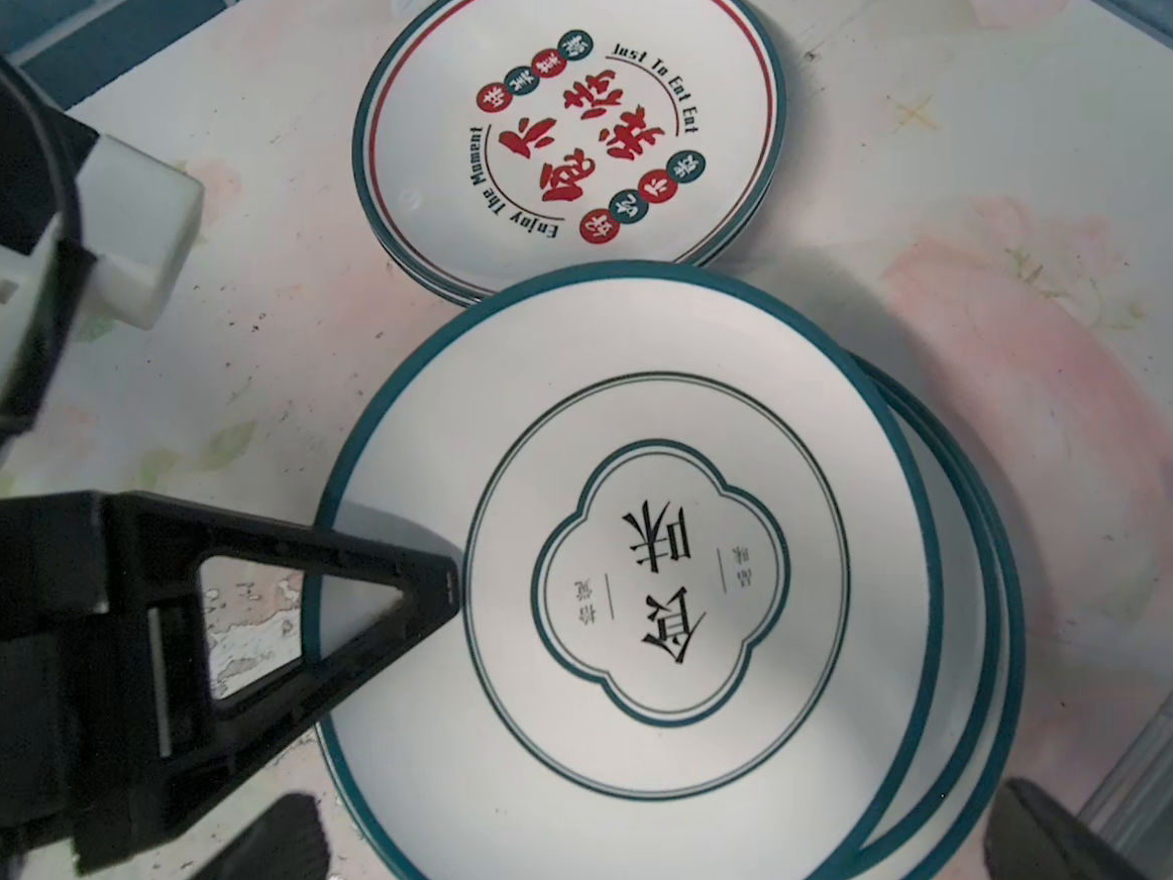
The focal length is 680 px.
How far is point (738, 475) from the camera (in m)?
0.220
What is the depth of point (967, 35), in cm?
35.1
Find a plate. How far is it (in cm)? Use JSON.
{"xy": [571, 108], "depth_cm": 33.8}
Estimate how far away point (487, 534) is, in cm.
20.9
